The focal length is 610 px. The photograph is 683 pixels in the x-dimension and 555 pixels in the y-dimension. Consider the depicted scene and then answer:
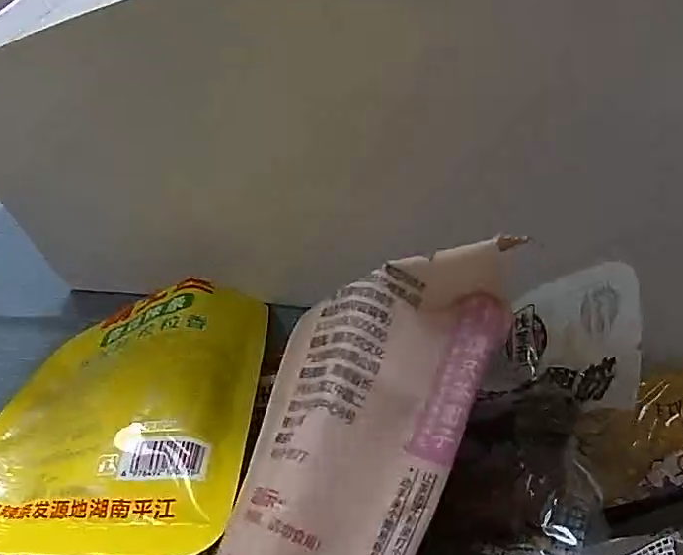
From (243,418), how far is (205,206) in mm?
76

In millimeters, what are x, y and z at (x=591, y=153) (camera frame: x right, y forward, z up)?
(57, 128, 30)

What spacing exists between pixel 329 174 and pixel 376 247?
28 mm

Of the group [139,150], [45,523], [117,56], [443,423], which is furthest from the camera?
[139,150]

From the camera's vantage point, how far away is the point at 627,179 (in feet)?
0.42

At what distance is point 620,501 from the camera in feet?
0.38

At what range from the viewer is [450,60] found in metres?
0.12

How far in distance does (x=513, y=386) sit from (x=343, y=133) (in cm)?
7.4

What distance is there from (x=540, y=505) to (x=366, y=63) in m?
0.10

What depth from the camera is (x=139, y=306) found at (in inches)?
7.69

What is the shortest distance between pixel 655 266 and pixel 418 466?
94 mm

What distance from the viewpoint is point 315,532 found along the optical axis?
87 millimetres

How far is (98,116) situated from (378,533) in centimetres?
14.3

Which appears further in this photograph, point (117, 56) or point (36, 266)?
point (36, 266)

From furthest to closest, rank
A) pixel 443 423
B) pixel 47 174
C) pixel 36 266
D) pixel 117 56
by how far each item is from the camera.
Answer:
pixel 36 266 > pixel 47 174 > pixel 117 56 > pixel 443 423

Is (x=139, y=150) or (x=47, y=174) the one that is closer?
(x=139, y=150)

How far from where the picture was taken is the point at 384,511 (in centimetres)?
8.8

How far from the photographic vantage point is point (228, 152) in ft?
0.55

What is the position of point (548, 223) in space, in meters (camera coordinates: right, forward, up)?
(0.052, 0.148, 0.015)

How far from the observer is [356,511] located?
88 millimetres

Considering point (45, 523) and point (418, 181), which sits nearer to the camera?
point (45, 523)

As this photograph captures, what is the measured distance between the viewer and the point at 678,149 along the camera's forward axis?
118mm

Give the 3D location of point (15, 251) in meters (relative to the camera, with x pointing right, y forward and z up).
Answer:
(-0.176, 0.300, 0.022)
